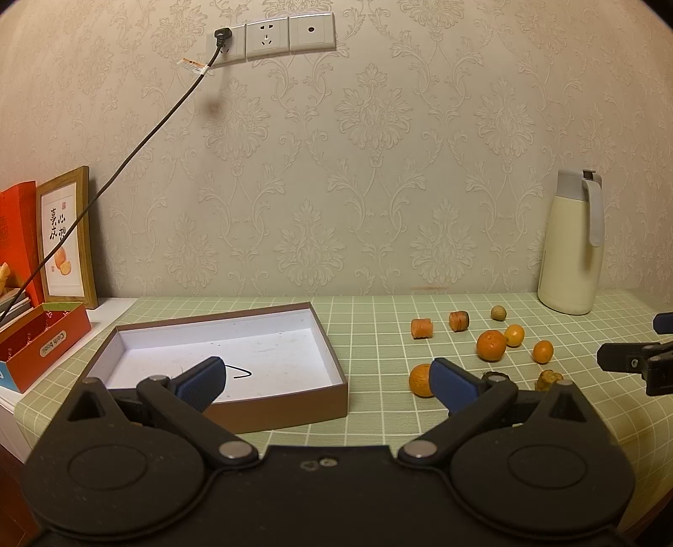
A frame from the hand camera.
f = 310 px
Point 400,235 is 11.4 cm above the tabletop.
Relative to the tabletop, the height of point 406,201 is 18.1 cm.
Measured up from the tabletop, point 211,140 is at 32.6 cm.
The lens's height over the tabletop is 24.9 cm.
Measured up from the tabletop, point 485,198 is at 19.2 cm.
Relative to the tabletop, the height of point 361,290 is 0.0 cm.
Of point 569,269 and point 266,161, point 266,161 is higher.
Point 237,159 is 27.9 cm above the tabletop.
